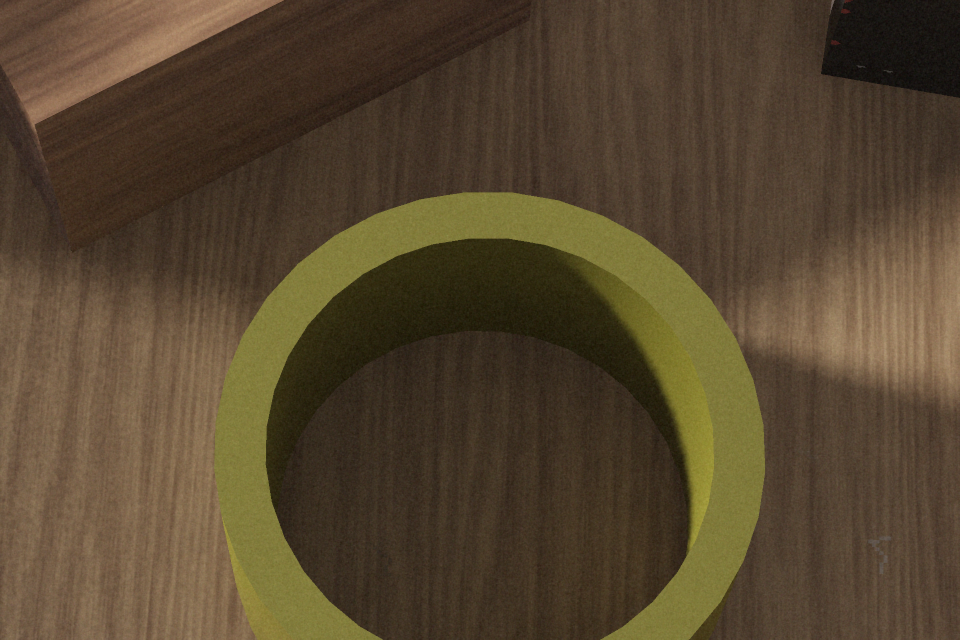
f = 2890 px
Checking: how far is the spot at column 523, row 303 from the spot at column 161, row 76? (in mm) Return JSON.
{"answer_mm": 80}
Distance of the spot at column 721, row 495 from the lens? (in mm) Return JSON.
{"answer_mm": 488}
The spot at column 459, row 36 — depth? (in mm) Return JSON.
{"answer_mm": 558}
